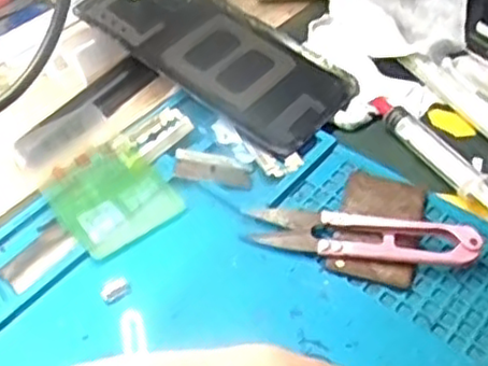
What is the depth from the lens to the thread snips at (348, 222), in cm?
34.1
